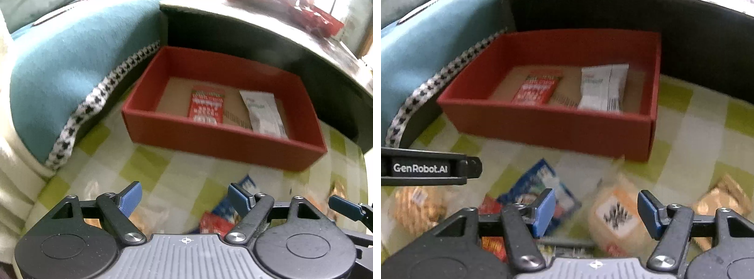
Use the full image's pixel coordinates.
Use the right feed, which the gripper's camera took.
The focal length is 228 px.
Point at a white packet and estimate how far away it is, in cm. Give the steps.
Position in the image: (604, 86)
Endpoints: (580, 84), (624, 88)
Size in the image = √((624 − 580)² + (88 − 84)²) = 44 px
Actual size ≈ 6.0 cm
Distance from the camera = focal length × actual size / size in the image = 228 × 6.0 / 44 = 31.1 cm
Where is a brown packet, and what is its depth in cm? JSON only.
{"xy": [723, 198], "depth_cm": 19.7}
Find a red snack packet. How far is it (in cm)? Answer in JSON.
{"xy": [537, 88], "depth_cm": 32.4}
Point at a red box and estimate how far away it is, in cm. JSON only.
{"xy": [548, 128], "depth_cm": 23.5}
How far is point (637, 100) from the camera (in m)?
0.301
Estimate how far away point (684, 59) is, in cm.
29.8
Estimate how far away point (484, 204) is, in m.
0.210
